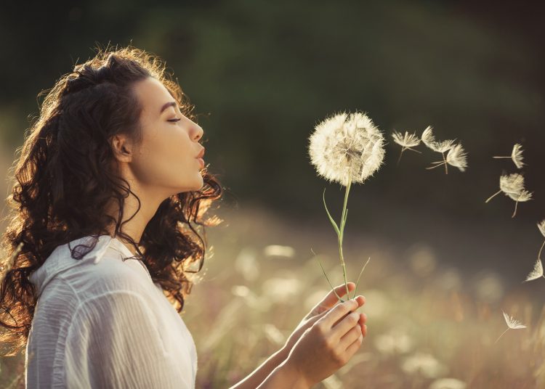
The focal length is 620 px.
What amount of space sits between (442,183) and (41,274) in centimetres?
1231

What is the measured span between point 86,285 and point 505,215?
12.7 metres

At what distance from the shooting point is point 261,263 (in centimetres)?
632

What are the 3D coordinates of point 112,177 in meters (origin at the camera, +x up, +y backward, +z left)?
(0.06, -2.22, 0.57)

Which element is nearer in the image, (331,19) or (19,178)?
(19,178)

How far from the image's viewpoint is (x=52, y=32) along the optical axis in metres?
14.2

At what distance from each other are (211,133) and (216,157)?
80cm

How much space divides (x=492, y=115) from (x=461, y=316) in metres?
10.7

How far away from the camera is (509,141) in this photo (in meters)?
13.2

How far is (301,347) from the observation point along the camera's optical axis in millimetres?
1954

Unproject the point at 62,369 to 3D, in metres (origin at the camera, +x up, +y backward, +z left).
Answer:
(-0.50, -1.77, 0.60)

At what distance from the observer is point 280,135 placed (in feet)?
46.7

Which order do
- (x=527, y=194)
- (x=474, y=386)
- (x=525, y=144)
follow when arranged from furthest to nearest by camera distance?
(x=525, y=144) → (x=474, y=386) → (x=527, y=194)

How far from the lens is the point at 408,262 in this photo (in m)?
8.09

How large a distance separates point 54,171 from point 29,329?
0.66 meters

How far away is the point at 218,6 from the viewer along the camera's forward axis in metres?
14.4

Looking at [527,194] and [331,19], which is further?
[331,19]

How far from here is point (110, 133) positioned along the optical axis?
89.7 inches

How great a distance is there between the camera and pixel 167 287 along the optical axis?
2.75 meters

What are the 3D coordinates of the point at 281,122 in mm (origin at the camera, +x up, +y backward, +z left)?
(1634, -14031, -205)

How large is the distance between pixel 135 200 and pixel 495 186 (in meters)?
12.2

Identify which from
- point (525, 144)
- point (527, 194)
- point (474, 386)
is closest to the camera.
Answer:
point (527, 194)
